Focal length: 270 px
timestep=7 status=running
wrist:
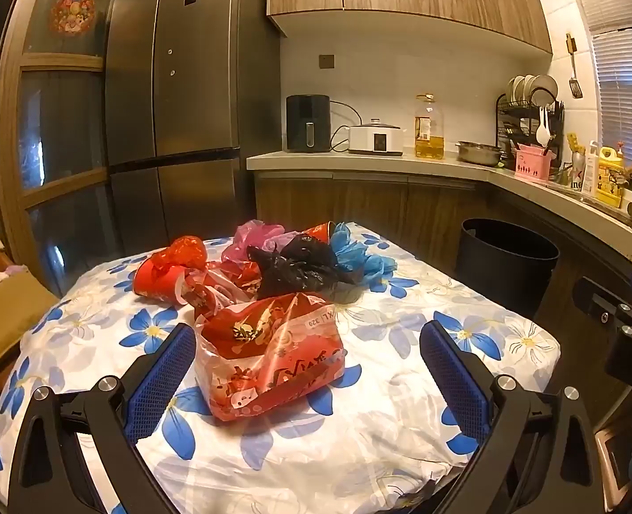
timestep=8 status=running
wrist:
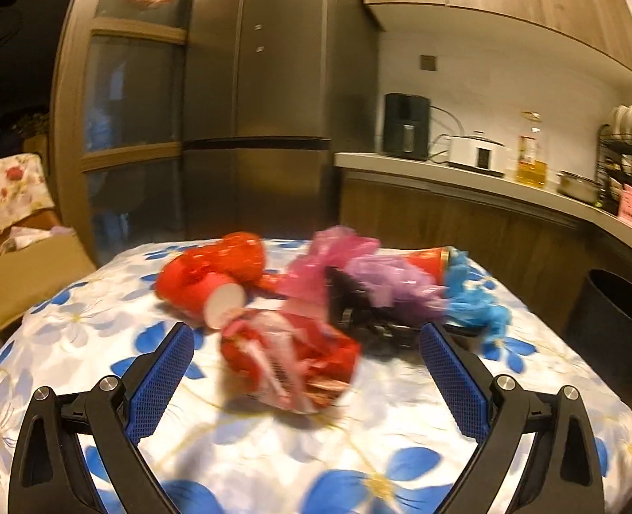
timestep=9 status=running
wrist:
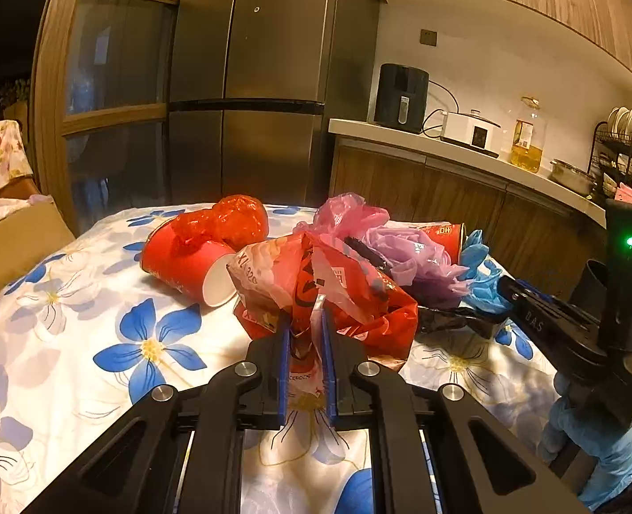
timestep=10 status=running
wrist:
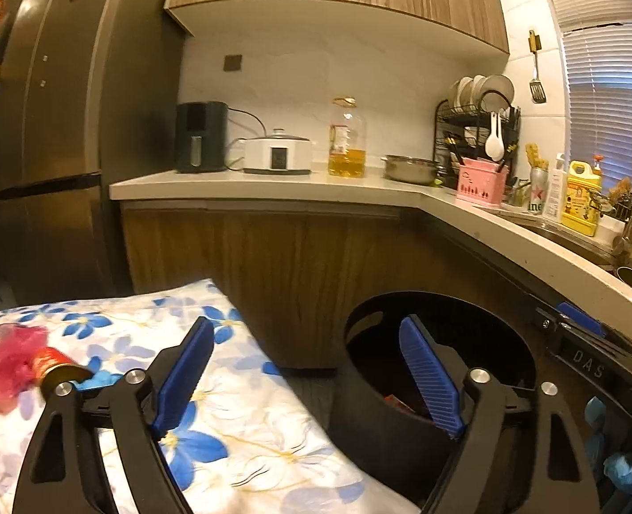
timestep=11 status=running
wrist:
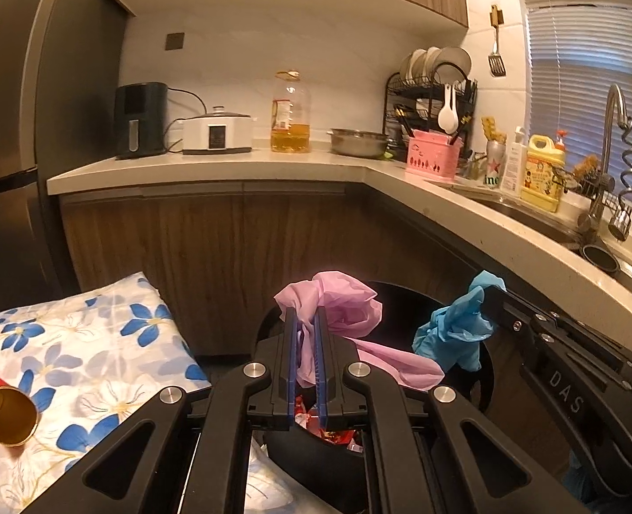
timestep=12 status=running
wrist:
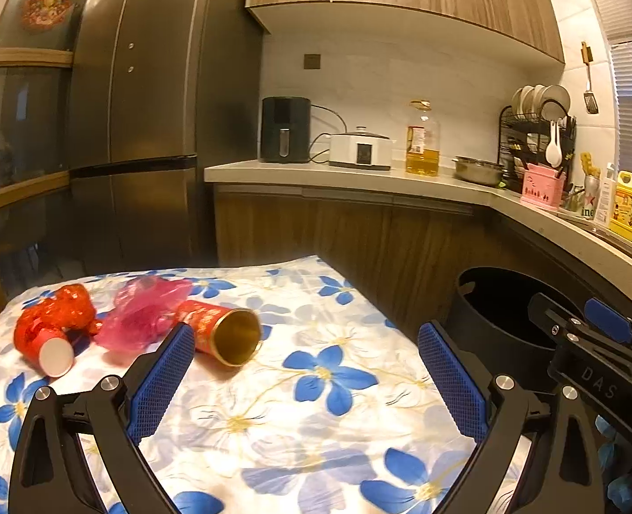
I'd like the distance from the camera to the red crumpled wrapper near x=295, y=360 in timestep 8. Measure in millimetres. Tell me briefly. About 166 millimeters from the camera.
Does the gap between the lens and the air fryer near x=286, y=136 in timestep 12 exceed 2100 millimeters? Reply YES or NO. NO
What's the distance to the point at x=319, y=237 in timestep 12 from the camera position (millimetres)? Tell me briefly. Roughly 922 millimeters from the viewpoint.
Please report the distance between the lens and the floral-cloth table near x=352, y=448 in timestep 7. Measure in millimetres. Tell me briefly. 187 millimeters from the camera.
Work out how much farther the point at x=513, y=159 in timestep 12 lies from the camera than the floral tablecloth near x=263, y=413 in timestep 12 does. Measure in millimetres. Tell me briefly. By about 856 millimeters.
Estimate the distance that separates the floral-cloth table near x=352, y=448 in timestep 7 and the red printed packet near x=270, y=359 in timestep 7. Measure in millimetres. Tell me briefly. Estimated: 105 millimeters.
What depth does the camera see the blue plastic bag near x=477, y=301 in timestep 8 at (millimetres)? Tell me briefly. Estimated at 229 millimeters.
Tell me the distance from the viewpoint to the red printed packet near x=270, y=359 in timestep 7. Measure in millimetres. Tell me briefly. It's roughly 207 millimeters from the lens.
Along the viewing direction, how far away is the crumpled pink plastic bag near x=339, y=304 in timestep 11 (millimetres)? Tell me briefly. Close to 132 millimeters.
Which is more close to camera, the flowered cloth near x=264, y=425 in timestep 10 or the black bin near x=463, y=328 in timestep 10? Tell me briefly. The flowered cloth is closer.
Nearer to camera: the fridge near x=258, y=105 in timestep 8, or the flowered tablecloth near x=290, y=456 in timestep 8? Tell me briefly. The flowered tablecloth.
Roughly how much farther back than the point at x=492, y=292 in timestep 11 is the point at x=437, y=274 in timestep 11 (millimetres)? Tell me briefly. Depth difference is 365 millimeters.
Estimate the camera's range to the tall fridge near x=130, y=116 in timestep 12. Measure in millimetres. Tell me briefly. I'd estimate 688 millimeters.
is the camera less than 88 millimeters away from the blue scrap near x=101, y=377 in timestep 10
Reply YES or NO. NO
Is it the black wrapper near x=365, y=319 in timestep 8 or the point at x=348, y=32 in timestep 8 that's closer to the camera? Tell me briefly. Should be the black wrapper near x=365, y=319 in timestep 8.
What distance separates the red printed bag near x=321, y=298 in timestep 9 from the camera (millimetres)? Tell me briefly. The camera is 114 millimeters from the red printed bag near x=321, y=298 in timestep 9.
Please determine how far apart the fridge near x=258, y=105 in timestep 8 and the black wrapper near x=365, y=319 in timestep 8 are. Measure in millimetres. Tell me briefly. Approximately 885 millimeters.
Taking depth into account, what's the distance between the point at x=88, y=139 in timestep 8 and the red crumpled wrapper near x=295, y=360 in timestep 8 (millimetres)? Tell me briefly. The distance is about 1170 millimeters.
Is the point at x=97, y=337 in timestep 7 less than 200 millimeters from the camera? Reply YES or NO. NO
